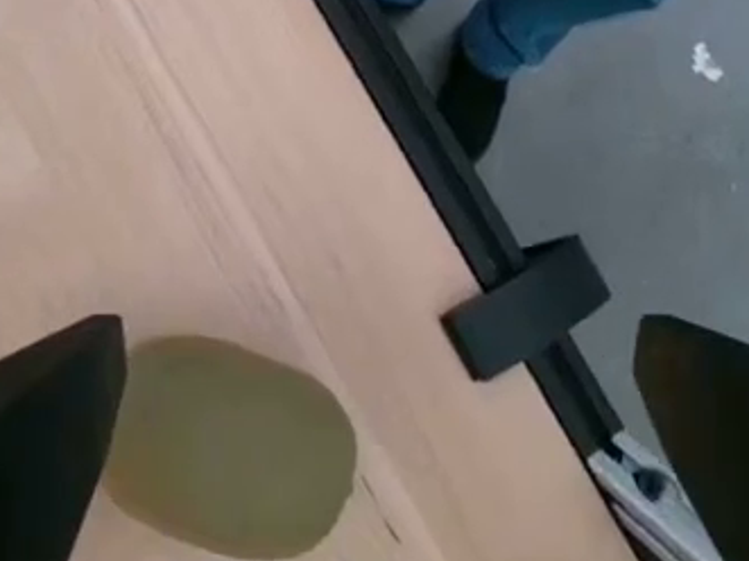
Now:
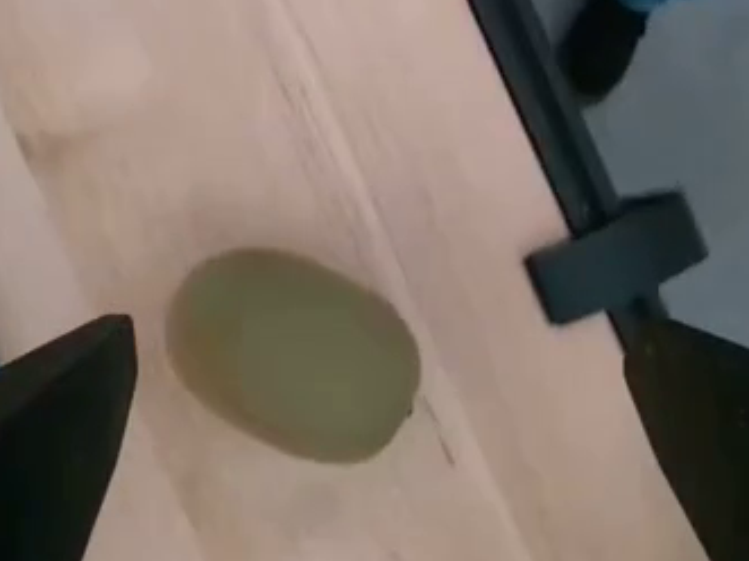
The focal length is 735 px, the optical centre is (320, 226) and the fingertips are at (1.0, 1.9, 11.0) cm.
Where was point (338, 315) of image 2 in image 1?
[268, 396]
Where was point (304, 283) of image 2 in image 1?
[228, 368]
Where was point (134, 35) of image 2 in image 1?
[20, 128]
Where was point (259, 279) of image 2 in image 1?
[182, 369]
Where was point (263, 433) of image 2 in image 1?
[199, 539]
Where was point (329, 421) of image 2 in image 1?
[270, 513]
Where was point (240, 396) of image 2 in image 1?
[175, 503]
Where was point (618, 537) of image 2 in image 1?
out of view
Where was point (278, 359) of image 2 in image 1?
[210, 453]
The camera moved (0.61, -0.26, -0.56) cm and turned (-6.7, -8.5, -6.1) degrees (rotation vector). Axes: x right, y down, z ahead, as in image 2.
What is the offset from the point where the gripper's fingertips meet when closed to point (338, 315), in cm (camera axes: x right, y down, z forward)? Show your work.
Same point in image 1: (268, 396)
Lens distortion: small
Corrected for the turn = (268, 396) rotated by (6.7, 8.5, 6.1) degrees = (364, 307)
Shift in x = 364 − 338 = 26 px
Pixels from centre = 364 − 320 = 44 px
Depth = (focal length × move right − pixels from centre × move ahead) / shift = (735 × 0.61 − 44 × (-0.56)) / 26 = (448.35 − (-24.64)) / 26 = 472.99 / 26 = 18.2 cm
Right of the camera = (x − centre x) × depth / focal length = (338 − 320) × 18.2 / 735 = 0.4 cm
Down from the camera = (y − centre y) × depth / focal length = (315 − 226) × 18.2 / 735 = 2.2 cm
Offset = (right, down, depth) − fingertips = (0.4, 2.2, 18.2) − (1.0, 1.9, 11.0) = (-0.6, 0.3, 7.2) cm
Between the fingers? no
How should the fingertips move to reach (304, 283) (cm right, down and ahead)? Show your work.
Same point in image 1: (228, 368)
Lens distortion: small
Corrected for the turn = (228, 368) rotated by (6.7, 8.5, 6.1) degrees = (328, 275)
Shift in x = 328 − 304 = 24 px
Pixels from centre = 328 − 320 = 8 px
Depth = (focal length × move right − pixels from centre × move ahead) / shift = (735 × 0.61 − 8 × (-0.56)) / 24 = (448.35 − (-4.48)) / 24 = 452.83 / 24 = 18.9 cm
Right of the camera = (x − centre x) × depth / focal length = (304 − 320) × 18.9 / 735 = -0.4 cm
Down from the camera = (y − centre y) × depth / focal length = (283 − 226) × 18.9 / 735 = 1.5 cm
Offset = (right, down, depth) − fingertips = (-0.4, 1.5, 18.9) − (1.0, 1.9, 11.0) = (-1.4, -0.4, 7.9) cm
Between the fingers? no
